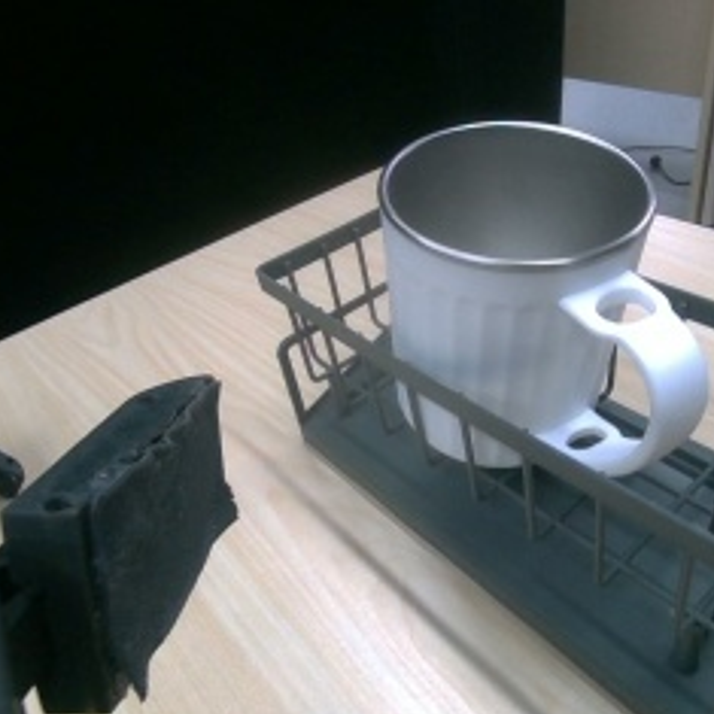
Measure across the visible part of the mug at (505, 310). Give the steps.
Actual size ~ 8.1 cm
Edge pixels: (394, 344), (633, 272)
Apparent size = sqrt((633 - 394)**2 + (344 - 272)**2) = 250 px
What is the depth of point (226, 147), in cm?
107.9
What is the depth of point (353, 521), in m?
0.307
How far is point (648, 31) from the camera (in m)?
1.558
